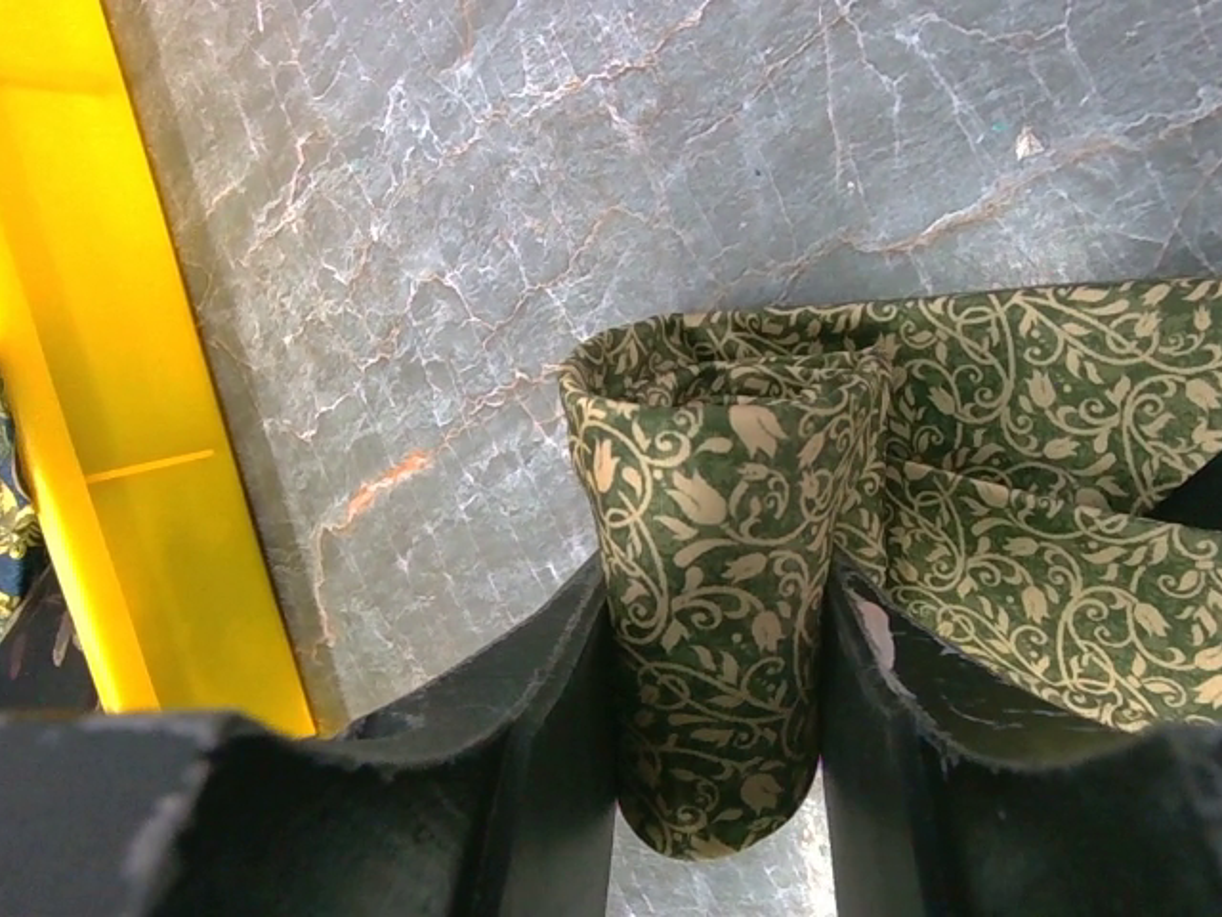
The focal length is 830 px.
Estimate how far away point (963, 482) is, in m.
0.140
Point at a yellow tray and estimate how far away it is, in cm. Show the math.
Pixel: (23, 132)
Endpoints: (9, 396), (198, 339)
Size in the image = sqrt((198 - 9)^2 + (396 - 339)^2) = 197 px
True size ≈ 6.1 cm
Depth = focal length * true size / size in the image = 830 * 6.1 / 197 = 25.7 cm
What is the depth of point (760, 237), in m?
0.161
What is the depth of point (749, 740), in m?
0.112
